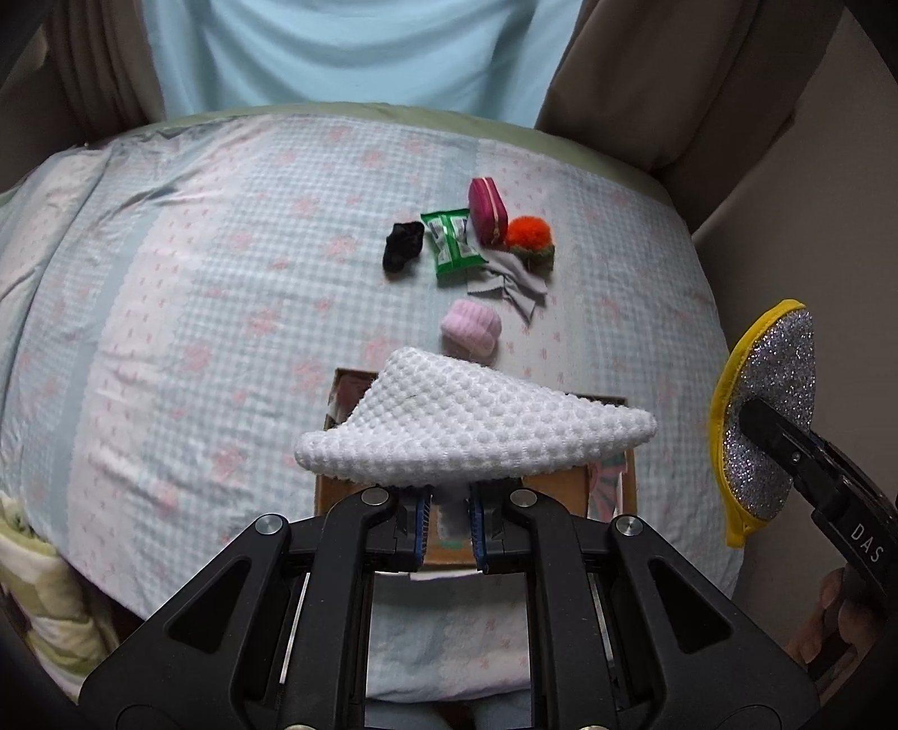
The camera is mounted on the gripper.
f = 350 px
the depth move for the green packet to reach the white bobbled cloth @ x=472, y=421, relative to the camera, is closer
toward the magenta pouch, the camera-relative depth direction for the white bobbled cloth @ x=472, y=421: farther
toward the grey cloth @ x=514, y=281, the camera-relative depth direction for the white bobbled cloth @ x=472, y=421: farther
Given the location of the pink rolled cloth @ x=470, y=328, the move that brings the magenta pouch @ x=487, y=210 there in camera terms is 1.2 inches left, 6.9 inches down and 2.4 inches back.
